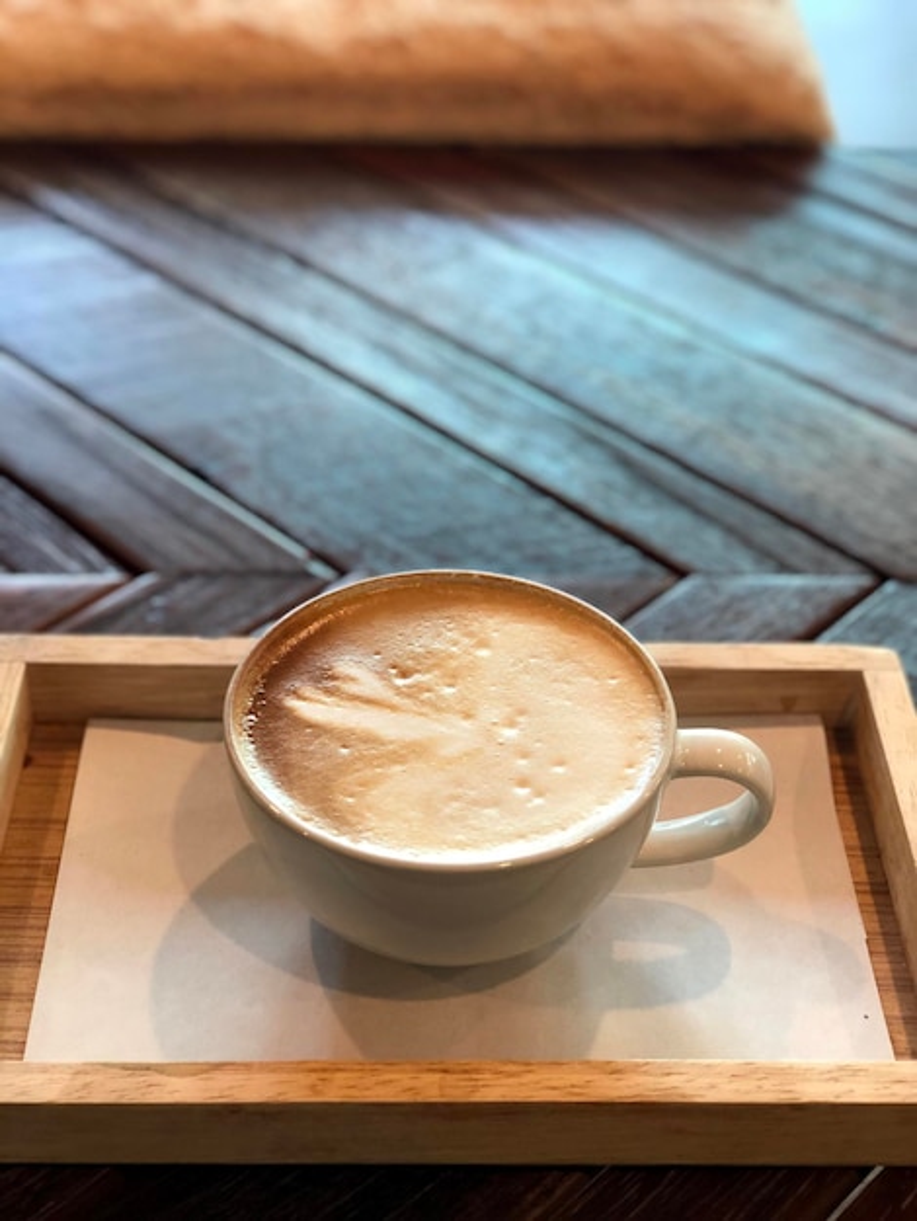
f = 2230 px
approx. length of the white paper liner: 200 millimeters
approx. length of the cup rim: 108 millimeters
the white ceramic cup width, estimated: 119 millimeters
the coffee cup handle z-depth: 545 millimeters
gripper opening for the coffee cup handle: 26 millimeters
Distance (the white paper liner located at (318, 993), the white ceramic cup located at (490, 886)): 66 millimeters
